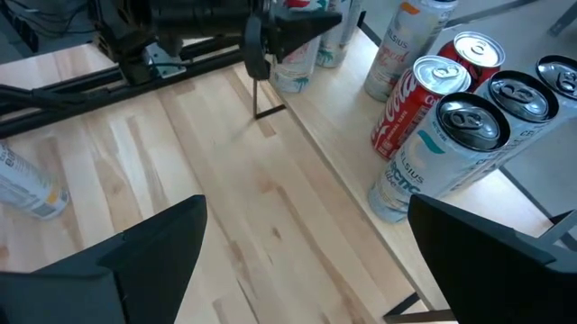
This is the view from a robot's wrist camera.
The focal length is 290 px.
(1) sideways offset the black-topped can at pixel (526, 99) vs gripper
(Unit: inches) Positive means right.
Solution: +6.9
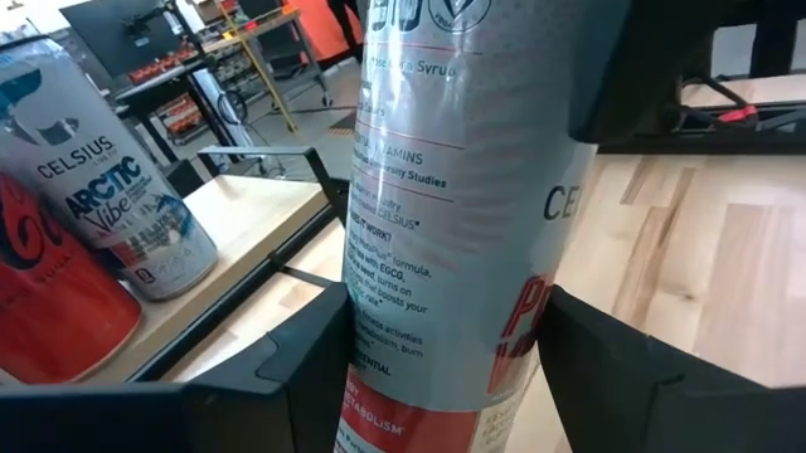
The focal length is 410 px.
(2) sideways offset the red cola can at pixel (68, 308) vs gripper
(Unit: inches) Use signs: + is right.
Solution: -7.2
